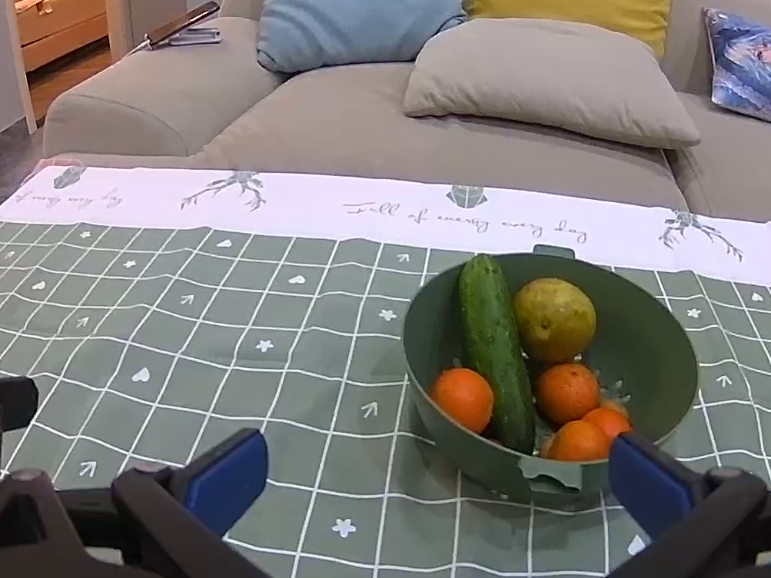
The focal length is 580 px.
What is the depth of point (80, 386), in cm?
39.3
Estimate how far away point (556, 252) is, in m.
0.59
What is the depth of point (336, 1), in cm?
105.7
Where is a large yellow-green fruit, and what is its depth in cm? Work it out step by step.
Position in the image: (556, 320)
Edge pixels: (546, 277), (565, 360)
Size in pixels = √((565 − 546)² + (360 − 277)²) = 85 px
Real size ≈ 6.0 cm
Depth = focal length × real size / size in pixels = 580 × 6.0 / 85 = 40.9 cm
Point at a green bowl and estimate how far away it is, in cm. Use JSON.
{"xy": [642, 356], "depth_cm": 40.9}
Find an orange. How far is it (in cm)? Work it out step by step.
Position in the image: (463, 393)
Edge pixels: (438, 376), (491, 414)
Size in pixels = √((491 − 438)² + (414 − 376)²) = 65 px
Real size ≈ 4.0 cm
Depth = focal length × real size / size in pixels = 580 × 4.0 / 65 = 35.7 cm
